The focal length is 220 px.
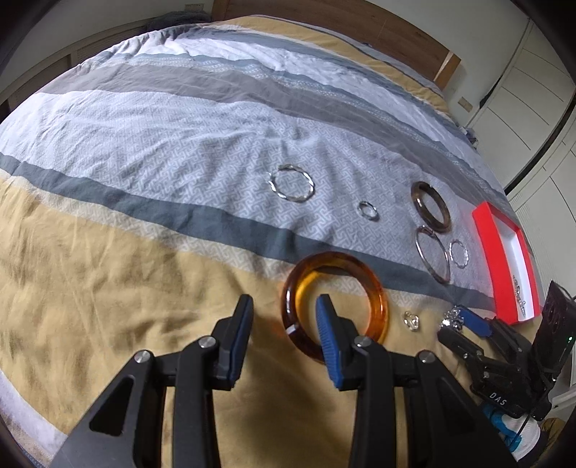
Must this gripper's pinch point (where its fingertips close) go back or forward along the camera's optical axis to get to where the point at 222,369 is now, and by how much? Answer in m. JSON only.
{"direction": "back", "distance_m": 0.064}

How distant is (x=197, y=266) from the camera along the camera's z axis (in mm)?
129

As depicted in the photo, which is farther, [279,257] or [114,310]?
[279,257]

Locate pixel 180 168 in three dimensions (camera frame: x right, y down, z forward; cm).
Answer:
(-8.7, -6.1, 16.2)

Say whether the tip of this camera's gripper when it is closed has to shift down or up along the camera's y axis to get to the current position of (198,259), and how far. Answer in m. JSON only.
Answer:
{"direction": "up", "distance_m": 0.024}

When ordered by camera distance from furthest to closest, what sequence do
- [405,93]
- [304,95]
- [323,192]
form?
[405,93] > [304,95] > [323,192]

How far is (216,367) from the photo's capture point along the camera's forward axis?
0.068 metres

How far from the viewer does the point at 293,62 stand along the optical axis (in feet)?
1.491

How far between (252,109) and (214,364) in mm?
268

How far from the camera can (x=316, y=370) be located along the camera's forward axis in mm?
117

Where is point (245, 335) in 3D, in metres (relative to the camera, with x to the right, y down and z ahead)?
(-0.018, 0.042, 0.091)

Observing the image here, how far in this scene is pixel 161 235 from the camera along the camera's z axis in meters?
0.132

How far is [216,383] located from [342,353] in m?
0.048

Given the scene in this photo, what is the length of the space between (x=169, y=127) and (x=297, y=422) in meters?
0.273

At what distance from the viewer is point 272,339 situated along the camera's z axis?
0.120 meters

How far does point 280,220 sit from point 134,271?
4.26 inches

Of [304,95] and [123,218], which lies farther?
[304,95]

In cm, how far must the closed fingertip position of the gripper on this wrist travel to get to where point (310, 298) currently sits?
1.9

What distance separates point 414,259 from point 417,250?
14mm

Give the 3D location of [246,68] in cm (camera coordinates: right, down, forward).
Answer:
(-7.6, -34.5, 33.5)

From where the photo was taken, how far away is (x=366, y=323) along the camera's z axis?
0.457 feet

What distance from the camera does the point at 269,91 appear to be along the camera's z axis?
0.942 feet

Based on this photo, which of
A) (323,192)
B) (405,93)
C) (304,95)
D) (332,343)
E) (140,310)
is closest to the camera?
(332,343)

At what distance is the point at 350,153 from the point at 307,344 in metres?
0.215

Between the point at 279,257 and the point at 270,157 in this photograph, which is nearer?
the point at 279,257

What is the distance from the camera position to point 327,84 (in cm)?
40.1

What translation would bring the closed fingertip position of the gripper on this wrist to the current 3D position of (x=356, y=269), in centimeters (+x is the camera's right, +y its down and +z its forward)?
(5.2, -1.6, 2.3)
